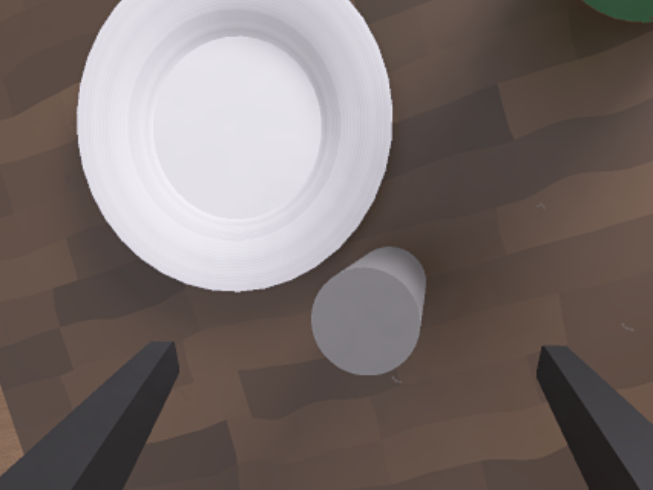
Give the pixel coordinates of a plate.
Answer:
[235,121]

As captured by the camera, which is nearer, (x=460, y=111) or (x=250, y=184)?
(x=460, y=111)

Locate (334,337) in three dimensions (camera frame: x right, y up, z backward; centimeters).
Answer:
(0.3, -2.8, -14.4)

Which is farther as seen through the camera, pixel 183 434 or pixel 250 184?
pixel 183 434

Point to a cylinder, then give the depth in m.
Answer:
(371, 313), 0.140 m

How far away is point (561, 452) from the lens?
8.05 inches

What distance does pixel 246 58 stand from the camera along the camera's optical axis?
0.22 metres

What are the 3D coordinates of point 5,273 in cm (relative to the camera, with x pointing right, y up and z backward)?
(-17.4, -1.6, -26.4)

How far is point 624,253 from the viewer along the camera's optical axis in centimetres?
19.3

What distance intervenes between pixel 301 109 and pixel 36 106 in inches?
5.62

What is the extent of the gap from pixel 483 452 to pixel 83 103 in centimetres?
24.7

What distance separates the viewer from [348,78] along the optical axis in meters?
0.20

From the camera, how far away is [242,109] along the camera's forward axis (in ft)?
0.73

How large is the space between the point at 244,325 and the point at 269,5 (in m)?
0.15

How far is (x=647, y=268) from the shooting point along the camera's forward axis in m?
0.19

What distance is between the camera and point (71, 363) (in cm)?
25.9

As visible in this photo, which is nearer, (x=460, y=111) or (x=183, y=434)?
(x=460, y=111)

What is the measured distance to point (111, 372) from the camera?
0.834 feet

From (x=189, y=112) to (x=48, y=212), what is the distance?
0.10 meters
